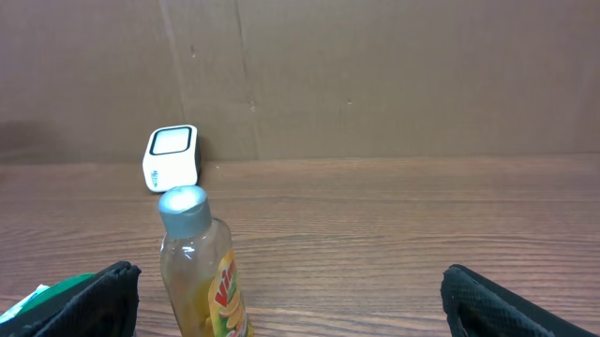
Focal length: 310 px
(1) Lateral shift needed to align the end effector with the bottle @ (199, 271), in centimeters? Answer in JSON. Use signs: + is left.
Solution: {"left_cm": 6.6}
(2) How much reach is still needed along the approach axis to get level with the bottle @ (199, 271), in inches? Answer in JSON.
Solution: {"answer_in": 3.3}
